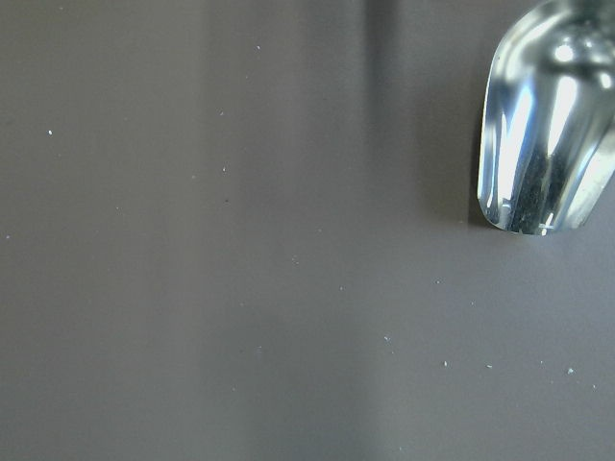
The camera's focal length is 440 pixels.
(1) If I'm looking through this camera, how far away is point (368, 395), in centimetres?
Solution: about 31 cm
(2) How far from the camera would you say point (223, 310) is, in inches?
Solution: about 13 in
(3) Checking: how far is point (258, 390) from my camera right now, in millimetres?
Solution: about 317 mm
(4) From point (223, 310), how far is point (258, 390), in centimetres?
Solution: about 6 cm
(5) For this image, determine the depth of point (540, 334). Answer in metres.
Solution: about 0.30 m
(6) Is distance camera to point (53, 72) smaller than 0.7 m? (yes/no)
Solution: yes
